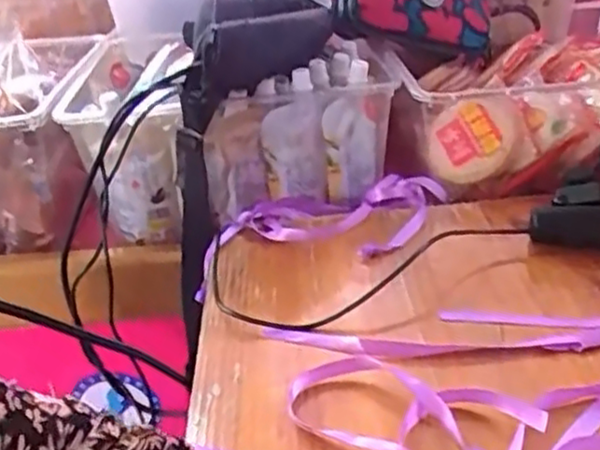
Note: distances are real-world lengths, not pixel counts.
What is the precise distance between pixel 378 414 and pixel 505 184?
0.29 m

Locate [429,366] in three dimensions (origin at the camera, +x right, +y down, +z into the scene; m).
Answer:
(0.079, 0.086, 0.425)

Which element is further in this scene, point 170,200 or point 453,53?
point 453,53

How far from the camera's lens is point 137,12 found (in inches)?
33.77

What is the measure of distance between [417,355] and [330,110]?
272 millimetres

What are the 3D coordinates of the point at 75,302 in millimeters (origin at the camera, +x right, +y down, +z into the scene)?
(-193, 66, 612)

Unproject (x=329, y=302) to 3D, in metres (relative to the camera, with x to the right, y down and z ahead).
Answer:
(0.021, 0.054, 0.485)

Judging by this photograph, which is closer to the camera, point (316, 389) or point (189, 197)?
point (316, 389)

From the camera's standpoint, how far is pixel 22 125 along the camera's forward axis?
1.925 feet

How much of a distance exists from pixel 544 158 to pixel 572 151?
0.98 inches

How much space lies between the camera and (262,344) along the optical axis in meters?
0.45

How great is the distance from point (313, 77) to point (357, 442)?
0.37 metres

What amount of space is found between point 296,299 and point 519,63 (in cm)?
45.4

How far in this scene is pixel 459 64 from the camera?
0.78m

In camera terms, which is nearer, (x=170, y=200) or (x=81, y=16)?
(x=170, y=200)

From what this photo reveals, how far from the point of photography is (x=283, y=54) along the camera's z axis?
626mm

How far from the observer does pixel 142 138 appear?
0.61 metres

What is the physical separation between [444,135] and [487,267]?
16.1cm

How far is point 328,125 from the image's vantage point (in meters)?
0.62

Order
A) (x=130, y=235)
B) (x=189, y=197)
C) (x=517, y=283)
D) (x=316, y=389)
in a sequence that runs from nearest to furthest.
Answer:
1. (x=316, y=389)
2. (x=517, y=283)
3. (x=189, y=197)
4. (x=130, y=235)

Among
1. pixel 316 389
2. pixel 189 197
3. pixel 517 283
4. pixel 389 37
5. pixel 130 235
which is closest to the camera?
pixel 316 389

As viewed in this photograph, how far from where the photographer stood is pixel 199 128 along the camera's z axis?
0.57 meters

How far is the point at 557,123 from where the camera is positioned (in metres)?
0.61
